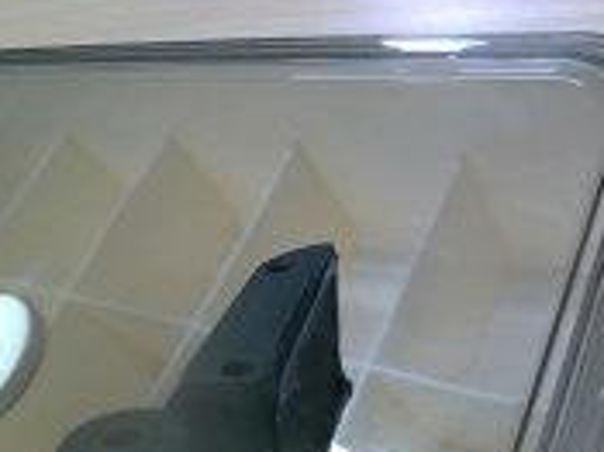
Estimate how far the surface at <219, 81> lies from the surface at <198, 277> in the physical scene. (in cm)
7.3
Tell me how much more distant the surface at <198, 277> is than the surface at <246, 398>. (in cm)
19.7
Estimate the distance between the camera and the surface at <471, 222>. (in cm)
19.9
Need depth of the surface at <219, 81> from the camera. (in cm)
22.6
Camera distance of the surface at <419, 443>? (in cm)
18.6
